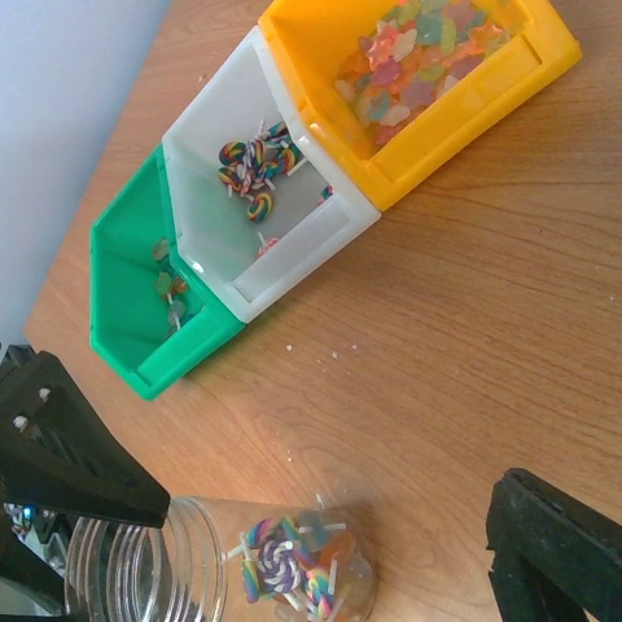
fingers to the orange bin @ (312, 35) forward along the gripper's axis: 0.351 meters
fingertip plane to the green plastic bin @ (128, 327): 0.316 meters
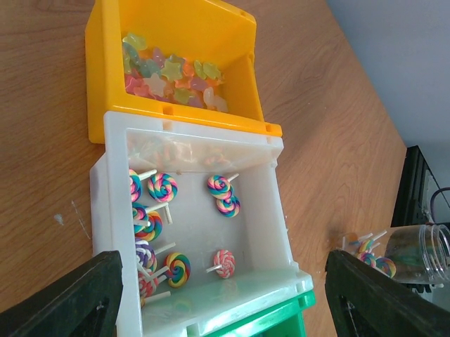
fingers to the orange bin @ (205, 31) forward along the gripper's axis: 0.212 meters
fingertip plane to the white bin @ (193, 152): 0.118 meters
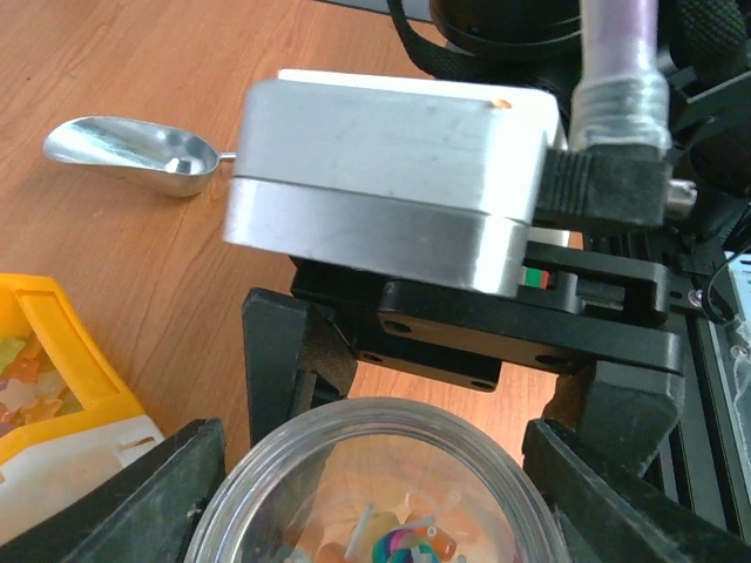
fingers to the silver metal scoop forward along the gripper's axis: 0.300 meters
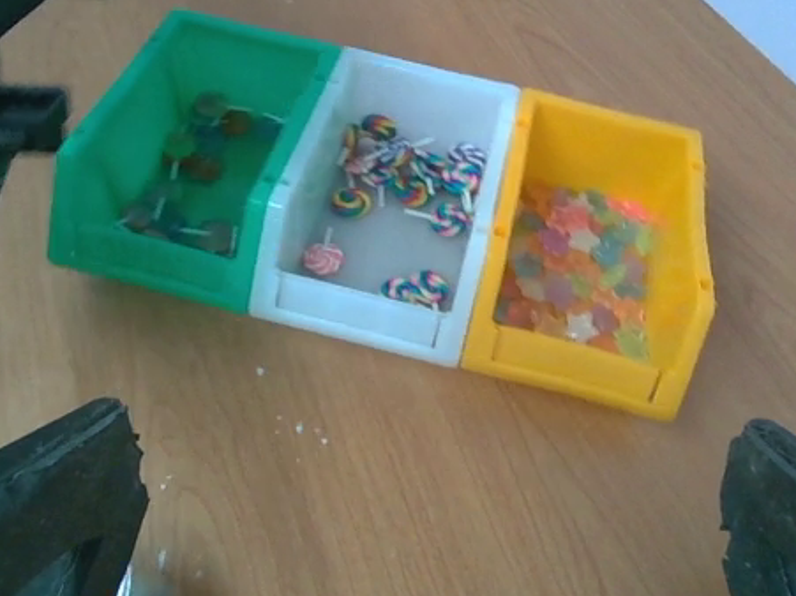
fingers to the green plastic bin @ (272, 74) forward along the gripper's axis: 0.394 meters
